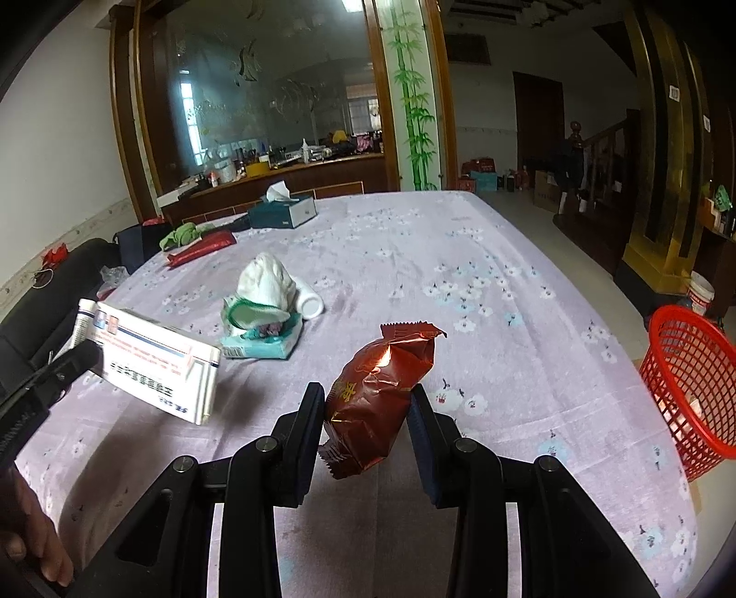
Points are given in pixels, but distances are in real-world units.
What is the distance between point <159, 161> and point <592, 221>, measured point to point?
3486 mm
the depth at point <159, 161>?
1083 mm
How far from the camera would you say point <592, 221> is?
1963 mm
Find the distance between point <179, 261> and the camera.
521 mm
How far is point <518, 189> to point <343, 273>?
4470 mm
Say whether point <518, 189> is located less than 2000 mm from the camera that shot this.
No
